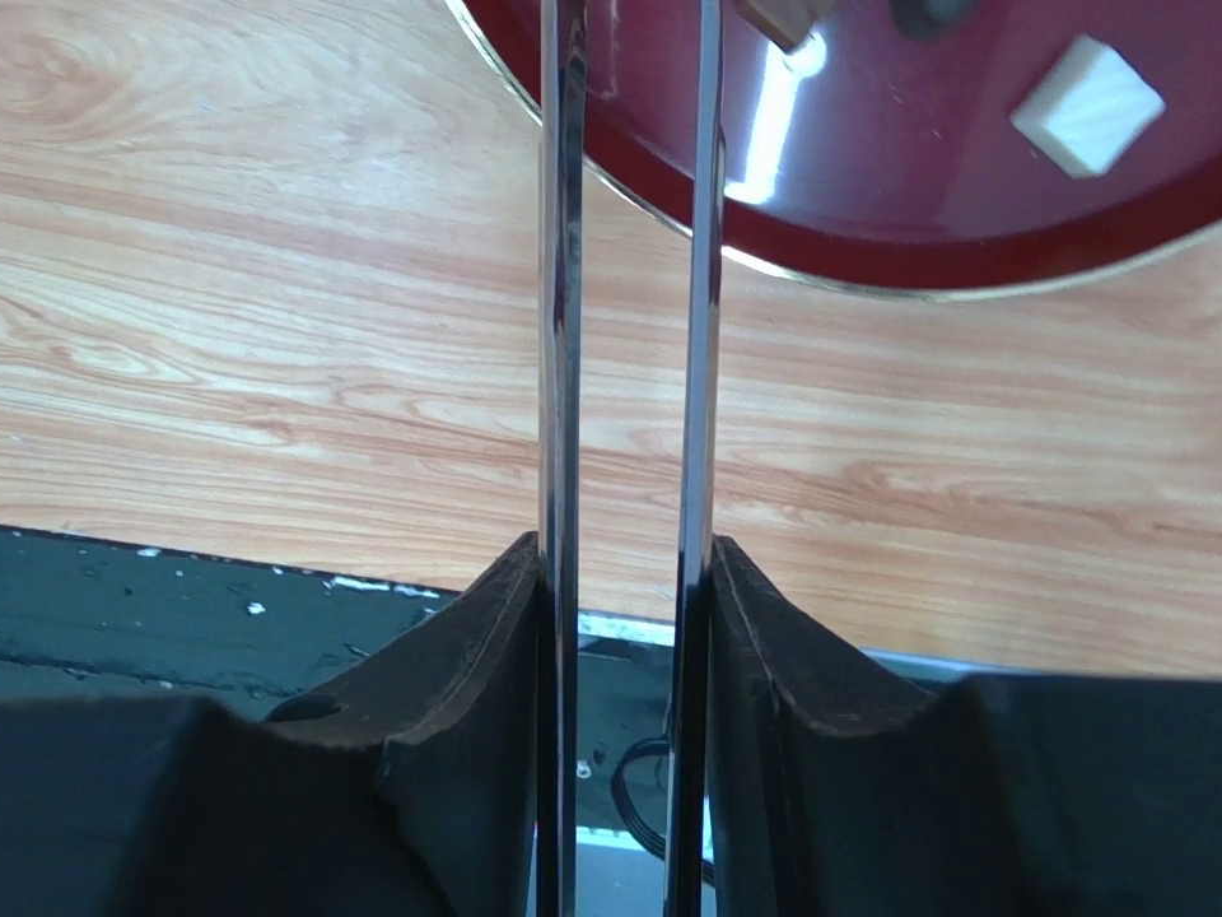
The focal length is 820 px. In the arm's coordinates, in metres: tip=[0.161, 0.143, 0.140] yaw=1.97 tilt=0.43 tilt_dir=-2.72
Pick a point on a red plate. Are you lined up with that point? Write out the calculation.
Red plate: pixel (896, 195)
Where the gripper would land: (628, 334)
Offset right in the picture ≈ 0.080 m
Offset up in the picture ≈ 0.043 m
Picture right, in the arm's axes = (cos(yaw), sin(yaw)) = (cos(1.97), sin(1.97)) = (-0.389, 0.921)
Picture up, in the arm's axes = (-sin(yaw), cos(yaw)) = (-0.921, -0.389)
Move = offset right × picture right + offset up × picture up = 0.080 × (-0.389, 0.921) + 0.043 × (-0.921, -0.389) = (-0.071, 0.057) m
Target = tip + move = (0.161, 0.143) + (-0.071, 0.057) = (0.090, 0.200) m
Distance to move = √((-0.071)² + 0.057²) = 0.091 m
Lined up (within 0.02 m)? 0.091 ≥ 0.02, so no
